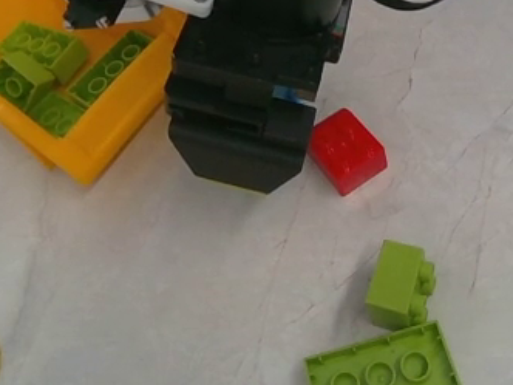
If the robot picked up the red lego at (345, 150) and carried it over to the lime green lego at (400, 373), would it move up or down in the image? down
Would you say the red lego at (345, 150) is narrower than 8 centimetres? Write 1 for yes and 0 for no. 1
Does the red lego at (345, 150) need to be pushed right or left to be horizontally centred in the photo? left
